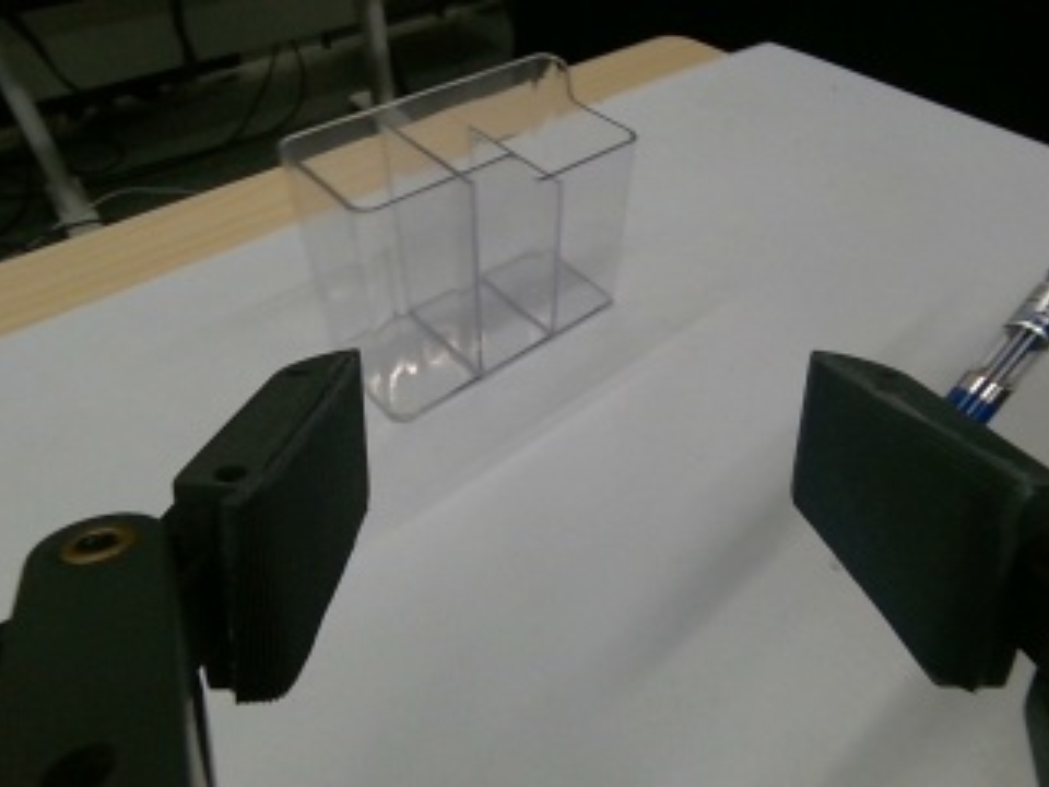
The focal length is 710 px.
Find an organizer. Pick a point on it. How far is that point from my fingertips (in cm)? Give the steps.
Where the fingertips would meet: pixel (601, 406), depth ≈ 11.2 cm
Organizer: pixel (463, 185), depth ≈ 23.7 cm
Forward = object depth - fingertip depth = 23.7 - 11.2 = 12.5 cm
Right of the fingertips ≈ -3.5 cm
Down from the fingertips ≈ -7.1 cm
Straight-line distance = √(forward² + right² + down²) = √(12.5² + (-3.5)² + (-7.1)²) = 14.8 cm
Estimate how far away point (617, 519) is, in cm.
26.5
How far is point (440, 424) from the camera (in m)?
0.30
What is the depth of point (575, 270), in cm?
31.2
